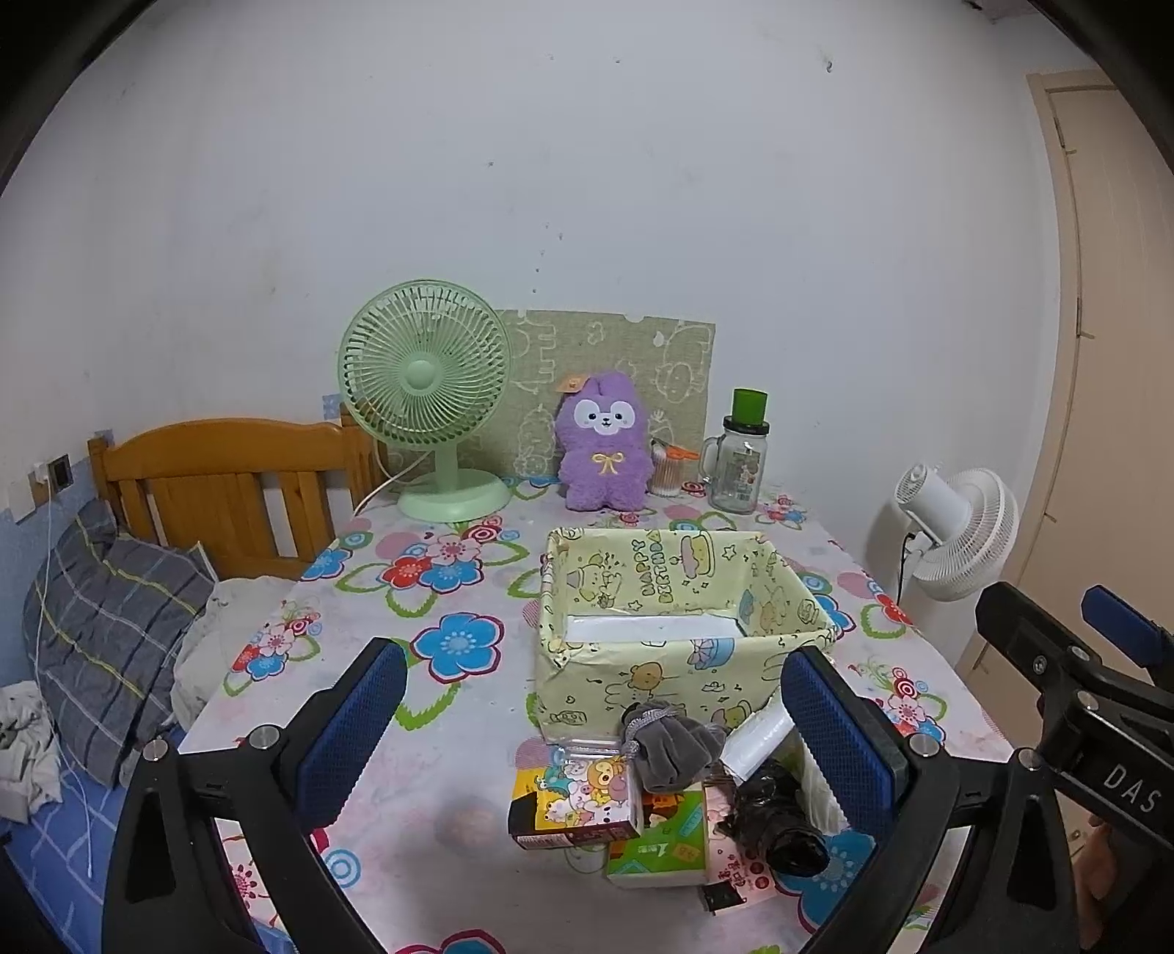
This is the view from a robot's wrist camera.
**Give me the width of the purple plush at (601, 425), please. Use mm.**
The purple plush at (601, 425): about 126mm.

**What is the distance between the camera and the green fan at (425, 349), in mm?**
I'd say 467mm.

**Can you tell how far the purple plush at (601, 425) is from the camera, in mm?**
643mm or so.

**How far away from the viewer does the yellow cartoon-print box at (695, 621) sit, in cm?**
40.6cm.

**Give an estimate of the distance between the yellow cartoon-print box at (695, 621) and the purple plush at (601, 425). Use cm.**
Close to 33.8cm.

